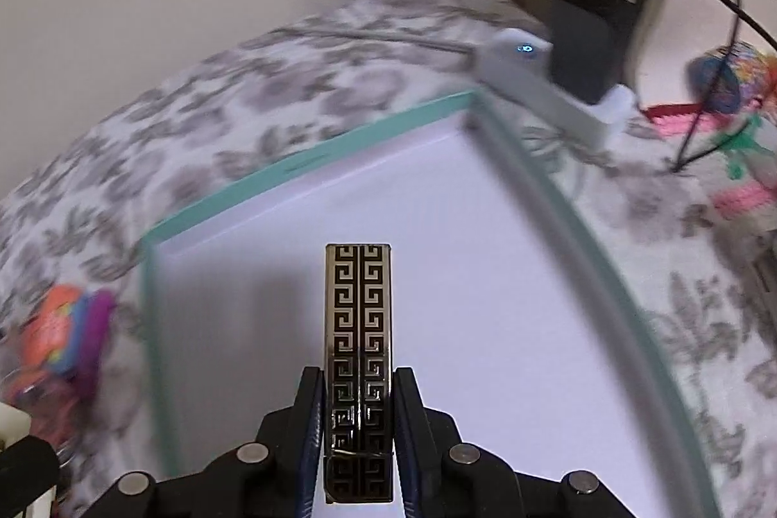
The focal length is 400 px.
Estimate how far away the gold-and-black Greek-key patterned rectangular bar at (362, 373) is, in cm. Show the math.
Physical size ≈ 1.9 cm
Opposite edges: (325, 373), (391, 373)
Apparent size = 391 - 325 = 66 px
Depth = focal length · physical size / apparent size = 400 · 1.9 / 66 = 11.5 cm
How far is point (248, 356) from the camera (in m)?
0.205
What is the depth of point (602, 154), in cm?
21.2
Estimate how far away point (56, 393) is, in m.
0.196
